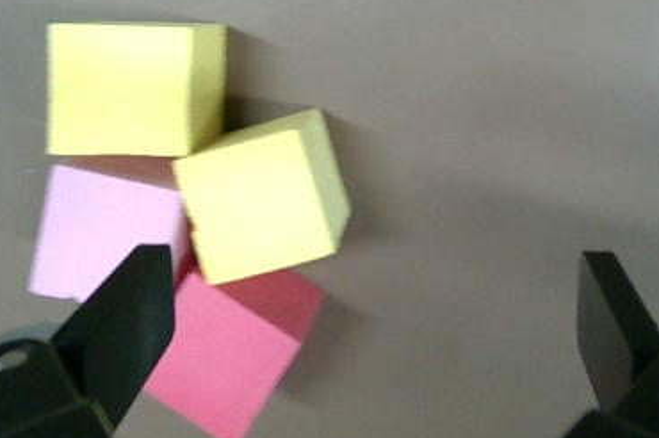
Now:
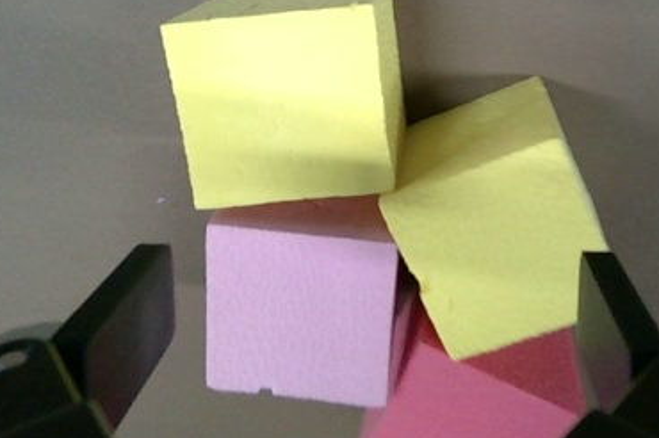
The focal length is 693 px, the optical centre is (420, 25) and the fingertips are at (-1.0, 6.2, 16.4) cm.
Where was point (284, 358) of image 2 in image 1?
[90, 272]
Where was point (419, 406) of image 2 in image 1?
[184, 324]
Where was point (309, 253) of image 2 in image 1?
[121, 193]
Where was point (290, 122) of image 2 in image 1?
[124, 99]
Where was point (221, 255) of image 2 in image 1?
[61, 189]
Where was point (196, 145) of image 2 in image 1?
[59, 108]
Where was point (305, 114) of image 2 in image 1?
[135, 95]
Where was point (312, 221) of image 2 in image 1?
[128, 171]
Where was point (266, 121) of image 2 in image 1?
[108, 97]
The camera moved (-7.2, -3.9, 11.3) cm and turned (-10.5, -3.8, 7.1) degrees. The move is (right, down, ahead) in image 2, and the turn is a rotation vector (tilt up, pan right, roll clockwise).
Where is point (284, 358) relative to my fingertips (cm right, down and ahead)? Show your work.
Same point in image 1: (90, 272)
Lens distortion: small
Without the rotation = (90, 272) rotated by (10.5, 3.8, -7.1) degrees = (182, 165)
Disparity in y = 165 − 358 = -193 px
Pixels from centre = 165 − 25 = 140 px
Depth = (focal length × move down − pixels from centre × move ahead) ÷ disparity = (693 × (-3.9) − 140 × 11.3) ÷ (-193) = (-2702.7 − 1582) ÷ (-193) = -4284.7 ÷ (-193) = 22.2 cm
Right of the camera = (x − centre x) × depth ÷ focal length = (284 − 420) × 22.2 ÷ 693 = -4.4 cm
Down from the camera = (y − centre y) × depth ÷ focal length = (358 − 25) × 22.2 ÷ 693 = 10.7 cm
From the fingertips = (right, down, depth) − fingertips = (-4.4, 10.7, 22.2) − (-1.0, 6.2, 16.4) = (-3.4, 4.5, 5.8) cm
Between the fingers? no
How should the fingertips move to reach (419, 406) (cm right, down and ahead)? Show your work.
Same point in image 1: (184, 324)
Lens distortion: small
Without the rotation = (184, 324) rotated by (10.5, 3.8, -7.1) degrees = (275, 201)
Disparity in y = 201 − 406 = -205 px
Pixels from centre = 201 − 25 = 176 px
Depth = (focal length × move down − pixels from centre × move ahead) ÷ disparity = (693 × (-3.9) − 176 × 11.3) ÷ (-205) = (-2702.7 − 1988.8) ÷ (-205) = -4691.5 ÷ (-205) = 22.9 cm
Right of the camera = (x − centre x) × depth ÷ focal length = (419 − 420) × 22.9 ÷ 693 = 0.0 cm
Down from the camera = (y − centre y) × depth ÷ focal length = (406 − 25) × 22.9 ÷ 693 = 12.6 cm
From the fingertips = (right, down, depth) − fingertips = (0.0, 12.6, 22.9) − (-1.0, 6.2, 16.4) = (1.0, 6.4, 6.5) cm
Between the fingers? no
